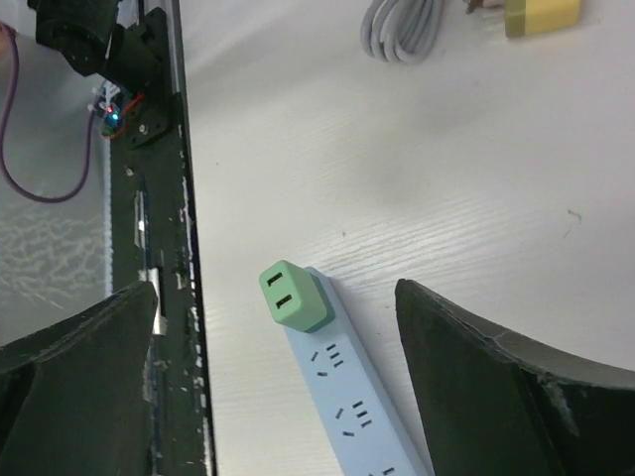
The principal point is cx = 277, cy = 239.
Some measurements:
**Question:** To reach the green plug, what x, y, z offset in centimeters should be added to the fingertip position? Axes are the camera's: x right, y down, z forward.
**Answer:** (1.5, 2.5, 12.4)

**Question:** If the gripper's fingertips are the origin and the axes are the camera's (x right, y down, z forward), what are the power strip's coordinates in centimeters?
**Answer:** (6.1, 11.2, 12.0)

